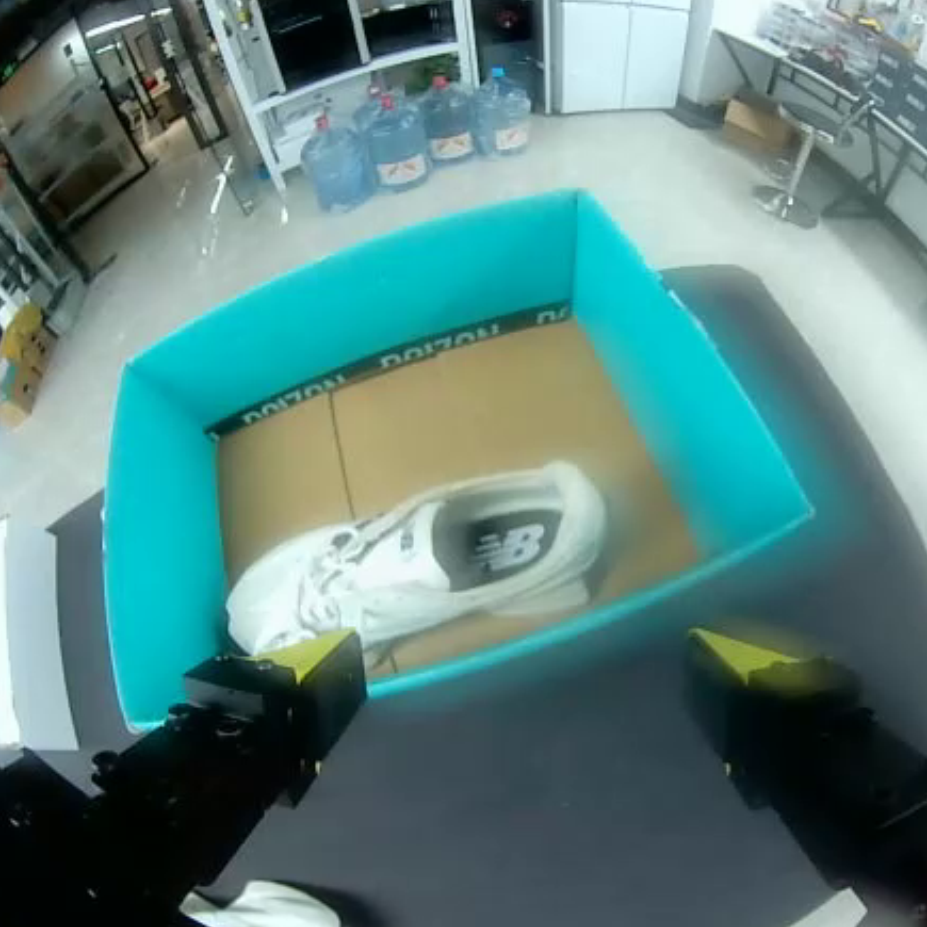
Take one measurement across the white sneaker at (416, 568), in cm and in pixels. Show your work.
Real span ≈ 7.3 cm
Edges: (403, 504), (428, 627)
Span in pixels = sqrt((428 - 403)^2 + (627 - 504)^2) = 126 px
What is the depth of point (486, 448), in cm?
38.0
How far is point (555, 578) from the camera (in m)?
0.26
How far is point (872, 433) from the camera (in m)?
1.26
